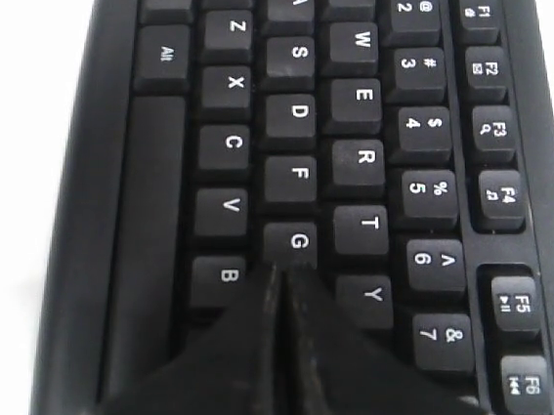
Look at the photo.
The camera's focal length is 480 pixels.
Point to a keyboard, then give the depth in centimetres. (297, 119), 13.8 centimeters
